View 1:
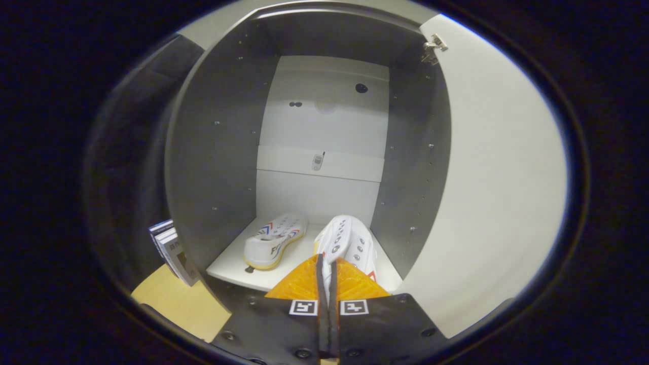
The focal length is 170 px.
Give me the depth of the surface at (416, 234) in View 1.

9.4 inches

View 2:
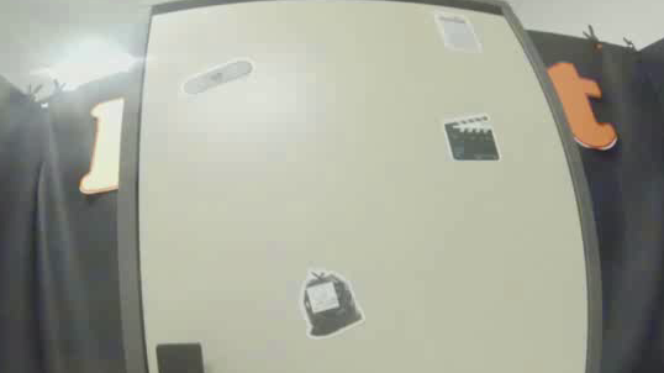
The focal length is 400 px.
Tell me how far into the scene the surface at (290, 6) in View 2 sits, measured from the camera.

13.7 inches

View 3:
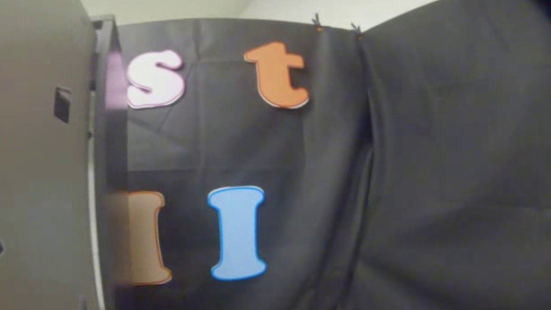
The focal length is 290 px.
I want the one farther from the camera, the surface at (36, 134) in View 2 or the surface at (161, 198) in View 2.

the surface at (36, 134) in View 2

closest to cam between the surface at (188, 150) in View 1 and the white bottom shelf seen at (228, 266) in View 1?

the surface at (188, 150) in View 1

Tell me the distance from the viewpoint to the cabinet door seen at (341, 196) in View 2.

11.2 inches

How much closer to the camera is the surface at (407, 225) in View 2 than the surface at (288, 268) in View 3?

22.0 inches

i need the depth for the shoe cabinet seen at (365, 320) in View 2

10.0 inches

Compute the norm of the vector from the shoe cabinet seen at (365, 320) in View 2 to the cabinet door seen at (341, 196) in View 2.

3.9 inches

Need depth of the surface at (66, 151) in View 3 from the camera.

10.0 inches

